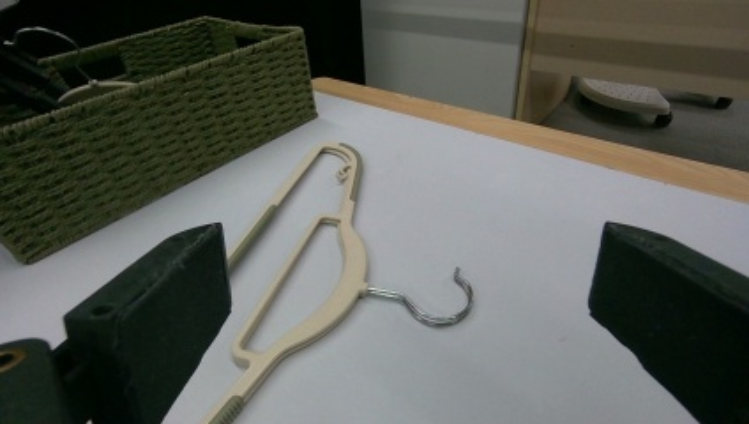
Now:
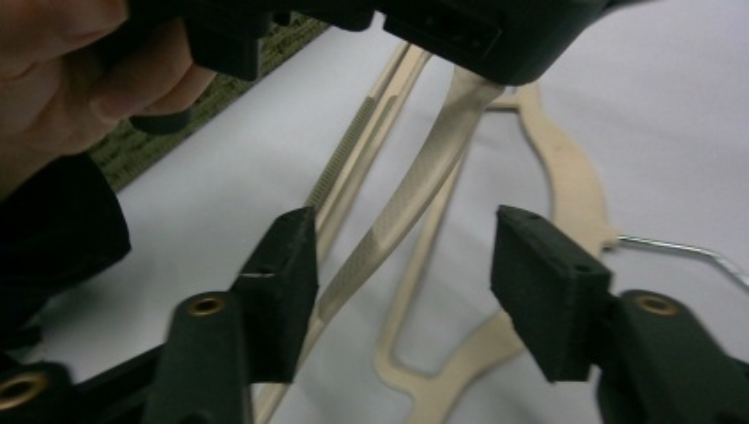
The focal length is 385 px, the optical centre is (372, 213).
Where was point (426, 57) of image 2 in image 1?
[298, 187]
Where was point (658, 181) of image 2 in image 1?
[393, 265]
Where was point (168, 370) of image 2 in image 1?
on the gripper
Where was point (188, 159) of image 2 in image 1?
[117, 231]
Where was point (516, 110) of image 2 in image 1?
[337, 225]
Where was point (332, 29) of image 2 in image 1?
[243, 157]
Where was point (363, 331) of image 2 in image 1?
[228, 335]
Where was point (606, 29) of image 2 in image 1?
[395, 187]
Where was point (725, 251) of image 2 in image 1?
[409, 297]
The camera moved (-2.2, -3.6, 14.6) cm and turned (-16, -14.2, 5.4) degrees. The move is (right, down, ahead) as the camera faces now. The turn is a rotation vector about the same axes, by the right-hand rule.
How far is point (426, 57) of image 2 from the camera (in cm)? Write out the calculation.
Match in image 1: (298, 187)
Lens distortion: small
Without the rotation = (298, 187) rotated by (16, 14.2, -5.4) degrees = (386, 78)
Parallax in x = 386 - 426 = -40 px
Pixels from centre = 386 - 372 = 14 px
Depth = (focal length * move right - pixels from centre * move ahead) / parallax = (385 * (-2.2) - 14 * 14.6) / (-40) = (-847 - 204.4) / (-40) = -1051.4 / (-40) = 26.3 cm
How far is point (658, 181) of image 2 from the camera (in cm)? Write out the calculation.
Match in image 1: (393, 265)
Lens distortion: small
Without the rotation = (393, 265) rotated by (16, 14.2, -5.4) degrees = (493, 149)
Parallax in x = 493 - 658 = -165 px
Pixels from centre = 493 - 372 = 121 px
Depth = (focal length * move right - pixels from centre * move ahead) / parallax = (385 * (-2.2) - 121 * 14.6) / (-165) = (-847 - 1766.6) / (-165) = -2613.6 / (-165) = 15.8 cm
